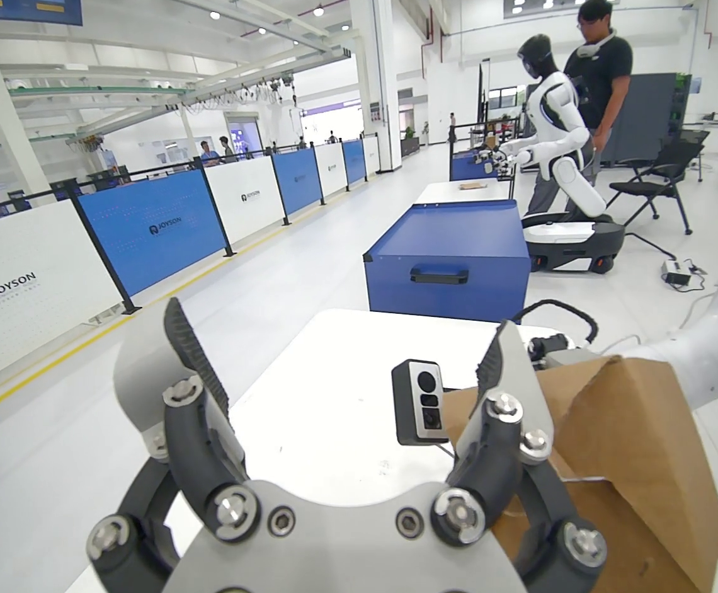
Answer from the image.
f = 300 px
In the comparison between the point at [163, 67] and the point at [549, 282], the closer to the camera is the point at [549, 282].
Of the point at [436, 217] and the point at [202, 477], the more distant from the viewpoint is the point at [436, 217].
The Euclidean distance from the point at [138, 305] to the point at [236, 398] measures 1.93 m.
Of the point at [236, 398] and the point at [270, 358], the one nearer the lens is the point at [236, 398].
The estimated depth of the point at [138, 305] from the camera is 2.71 m.
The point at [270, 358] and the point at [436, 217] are 1.23 m apart.
